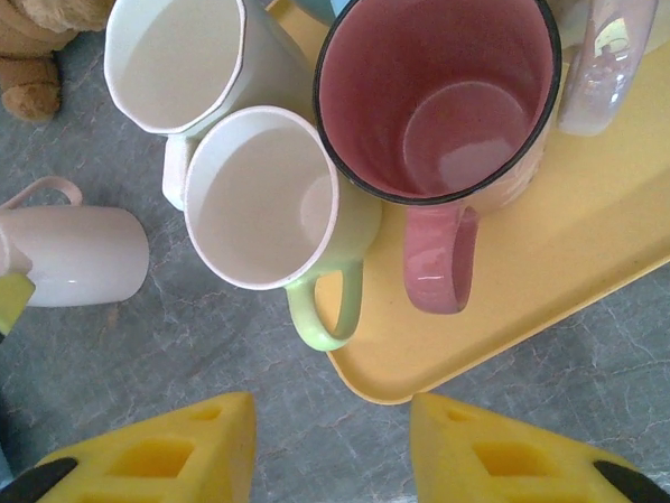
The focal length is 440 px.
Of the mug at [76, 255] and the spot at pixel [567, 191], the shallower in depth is the spot at pixel [567, 191].
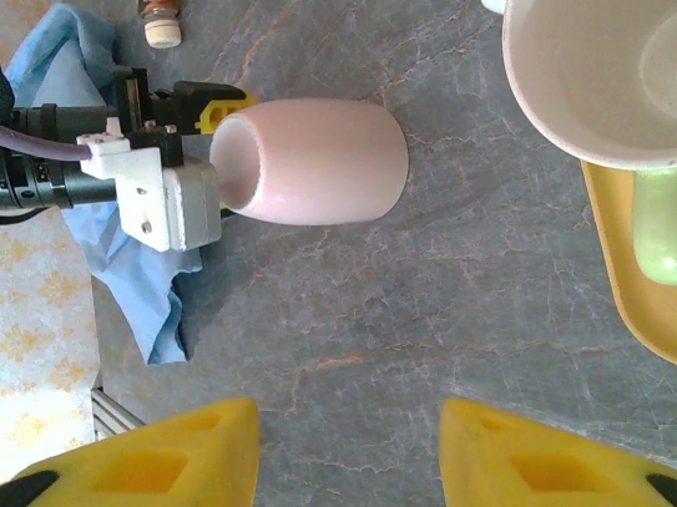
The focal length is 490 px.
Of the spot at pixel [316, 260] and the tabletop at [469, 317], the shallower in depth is the tabletop at [469, 317].
